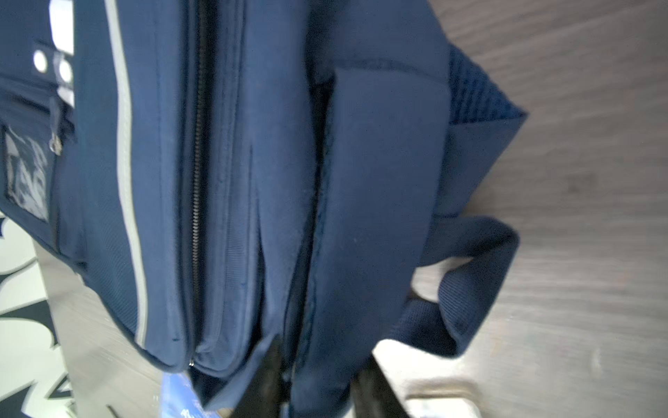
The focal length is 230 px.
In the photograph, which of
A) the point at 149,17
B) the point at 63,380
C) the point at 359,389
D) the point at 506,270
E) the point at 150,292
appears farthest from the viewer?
the point at 63,380

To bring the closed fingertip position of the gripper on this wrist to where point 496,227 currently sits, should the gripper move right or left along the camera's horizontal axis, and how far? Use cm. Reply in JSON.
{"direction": "right", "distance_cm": 7.9}

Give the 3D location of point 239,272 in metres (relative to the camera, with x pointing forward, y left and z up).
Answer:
(0.106, 0.037, -0.026)

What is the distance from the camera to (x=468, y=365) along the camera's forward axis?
12.4 cm

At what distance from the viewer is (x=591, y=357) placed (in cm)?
10.0

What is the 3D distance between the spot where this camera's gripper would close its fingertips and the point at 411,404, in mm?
93

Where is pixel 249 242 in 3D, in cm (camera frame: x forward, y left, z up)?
(9.9, 3.0, -1.3)

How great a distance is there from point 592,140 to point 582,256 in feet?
0.14

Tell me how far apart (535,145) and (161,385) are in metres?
0.44

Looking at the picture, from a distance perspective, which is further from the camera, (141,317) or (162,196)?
(141,317)

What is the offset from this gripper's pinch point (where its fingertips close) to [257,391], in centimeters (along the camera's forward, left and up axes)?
(-3.7, 1.5, 0.9)

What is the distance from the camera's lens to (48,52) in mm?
158

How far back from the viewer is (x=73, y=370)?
50.3 centimetres

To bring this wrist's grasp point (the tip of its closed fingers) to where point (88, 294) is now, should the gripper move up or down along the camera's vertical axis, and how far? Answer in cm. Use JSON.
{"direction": "down", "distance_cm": 7.9}

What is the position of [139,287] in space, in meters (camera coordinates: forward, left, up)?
(0.137, 0.106, -0.042)

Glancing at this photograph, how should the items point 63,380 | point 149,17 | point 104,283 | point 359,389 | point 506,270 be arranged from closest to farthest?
point 359,389
point 149,17
point 506,270
point 104,283
point 63,380

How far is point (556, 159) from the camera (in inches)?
3.79

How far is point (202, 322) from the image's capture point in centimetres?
12.3

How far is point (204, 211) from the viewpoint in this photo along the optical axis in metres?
0.10

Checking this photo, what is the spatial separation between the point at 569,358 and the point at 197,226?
0.18m

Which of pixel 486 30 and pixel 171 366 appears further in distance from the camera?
pixel 171 366

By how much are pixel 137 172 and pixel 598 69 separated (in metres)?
0.19

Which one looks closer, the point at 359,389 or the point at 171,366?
the point at 359,389

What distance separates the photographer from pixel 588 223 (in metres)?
0.10

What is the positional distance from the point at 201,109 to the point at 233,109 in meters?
0.02

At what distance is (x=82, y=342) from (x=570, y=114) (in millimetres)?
705

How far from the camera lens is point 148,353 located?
0.510ft
